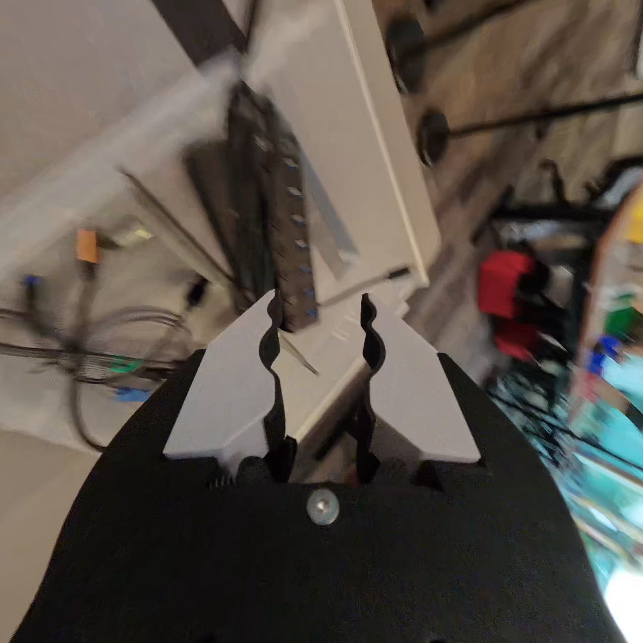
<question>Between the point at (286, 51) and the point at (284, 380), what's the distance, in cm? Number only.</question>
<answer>27.7</answer>
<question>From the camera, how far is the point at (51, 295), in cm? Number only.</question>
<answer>18.5</answer>
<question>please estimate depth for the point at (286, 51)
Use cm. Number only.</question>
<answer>16.9</answer>
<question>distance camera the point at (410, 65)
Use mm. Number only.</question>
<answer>1136</answer>
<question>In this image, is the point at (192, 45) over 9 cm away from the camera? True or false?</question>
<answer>true</answer>
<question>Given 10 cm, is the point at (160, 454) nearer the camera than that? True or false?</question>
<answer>true</answer>
